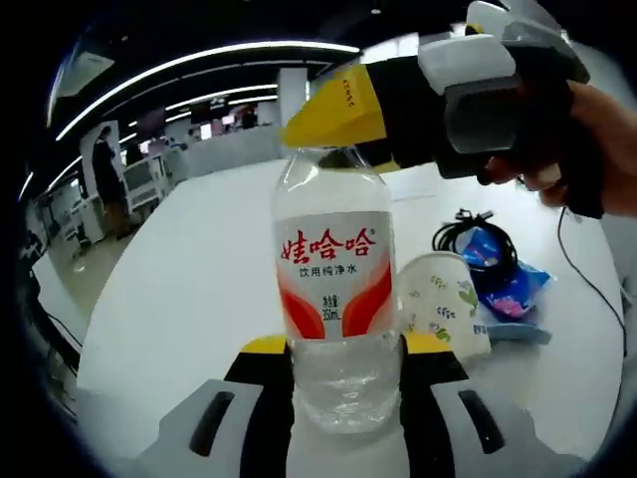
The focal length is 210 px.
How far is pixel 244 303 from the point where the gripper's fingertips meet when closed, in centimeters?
11.9

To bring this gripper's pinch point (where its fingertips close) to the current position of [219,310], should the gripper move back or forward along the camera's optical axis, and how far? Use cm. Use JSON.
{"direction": "forward", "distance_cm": 6.0}

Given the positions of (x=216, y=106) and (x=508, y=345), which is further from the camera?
(x=216, y=106)

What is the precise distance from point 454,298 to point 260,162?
90.0 centimetres

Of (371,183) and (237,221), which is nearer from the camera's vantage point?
(371,183)

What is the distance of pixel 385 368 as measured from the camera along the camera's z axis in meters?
0.083

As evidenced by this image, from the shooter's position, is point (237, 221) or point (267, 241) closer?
point (267, 241)

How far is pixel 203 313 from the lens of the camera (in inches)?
7.02

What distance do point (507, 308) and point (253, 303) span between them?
0.261m

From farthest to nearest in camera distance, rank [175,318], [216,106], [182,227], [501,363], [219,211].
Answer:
1. [216,106]
2. [219,211]
3. [182,227]
4. [175,318]
5. [501,363]

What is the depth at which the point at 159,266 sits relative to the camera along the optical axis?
0.235 metres

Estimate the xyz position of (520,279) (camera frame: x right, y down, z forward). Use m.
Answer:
(0.203, 0.038, 0.171)

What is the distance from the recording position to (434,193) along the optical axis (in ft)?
1.587

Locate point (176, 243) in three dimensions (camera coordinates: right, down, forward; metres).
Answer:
(-0.286, -0.004, 0.288)

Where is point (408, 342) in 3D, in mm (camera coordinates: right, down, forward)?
(33, 46, 89)

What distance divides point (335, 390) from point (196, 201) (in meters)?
0.559

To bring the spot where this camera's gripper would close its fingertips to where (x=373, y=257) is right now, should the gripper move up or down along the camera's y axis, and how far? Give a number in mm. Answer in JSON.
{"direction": "up", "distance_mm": 46}

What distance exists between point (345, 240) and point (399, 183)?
52.0cm

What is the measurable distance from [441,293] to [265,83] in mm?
6036

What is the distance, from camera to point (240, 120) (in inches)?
165.69

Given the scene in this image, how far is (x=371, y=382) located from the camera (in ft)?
0.268

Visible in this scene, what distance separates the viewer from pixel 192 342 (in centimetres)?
14.7

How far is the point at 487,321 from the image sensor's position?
0.508ft

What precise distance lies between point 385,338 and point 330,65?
5969 millimetres

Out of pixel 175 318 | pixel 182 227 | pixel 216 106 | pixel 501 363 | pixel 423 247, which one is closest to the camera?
pixel 501 363

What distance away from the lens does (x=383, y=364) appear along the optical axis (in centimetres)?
8.2

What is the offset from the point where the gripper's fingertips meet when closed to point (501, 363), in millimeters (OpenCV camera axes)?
(148, 57, 2)
